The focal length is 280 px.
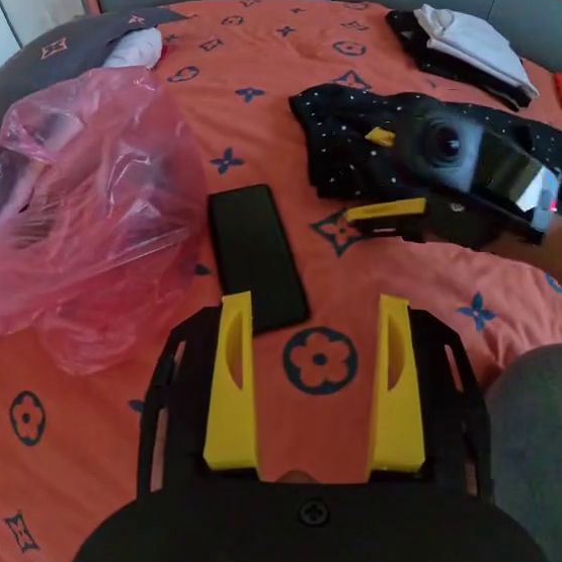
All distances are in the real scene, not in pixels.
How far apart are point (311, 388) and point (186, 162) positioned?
254 mm

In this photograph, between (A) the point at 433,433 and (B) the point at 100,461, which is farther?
(B) the point at 100,461

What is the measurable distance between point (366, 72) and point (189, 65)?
0.344 m

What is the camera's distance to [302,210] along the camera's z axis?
308mm

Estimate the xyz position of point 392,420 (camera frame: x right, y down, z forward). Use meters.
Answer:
(0.029, 0.037, 0.066)

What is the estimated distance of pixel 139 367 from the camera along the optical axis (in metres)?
0.249

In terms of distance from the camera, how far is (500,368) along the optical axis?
0.233m

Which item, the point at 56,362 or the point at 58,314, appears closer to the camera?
the point at 58,314

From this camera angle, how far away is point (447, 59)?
1.285 ft

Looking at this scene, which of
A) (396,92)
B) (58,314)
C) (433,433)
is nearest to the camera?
(433,433)

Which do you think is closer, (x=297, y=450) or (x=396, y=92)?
(x=297, y=450)

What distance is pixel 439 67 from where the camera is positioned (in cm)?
41.0

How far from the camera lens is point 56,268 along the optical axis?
0.168m

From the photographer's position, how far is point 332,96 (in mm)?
347

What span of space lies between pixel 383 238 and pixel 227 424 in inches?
10.42

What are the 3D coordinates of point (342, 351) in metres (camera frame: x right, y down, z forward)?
(0.056, 0.064, 0.250)

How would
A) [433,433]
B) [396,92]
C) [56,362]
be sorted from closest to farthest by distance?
[433,433] → [56,362] → [396,92]

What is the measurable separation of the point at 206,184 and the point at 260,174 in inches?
2.61

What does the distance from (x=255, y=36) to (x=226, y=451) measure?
733 mm

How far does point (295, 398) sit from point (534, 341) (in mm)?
281

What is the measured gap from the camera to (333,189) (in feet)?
0.994

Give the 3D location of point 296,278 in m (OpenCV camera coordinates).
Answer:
(0.014, -0.002, 0.276)

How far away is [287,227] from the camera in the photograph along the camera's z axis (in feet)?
0.989
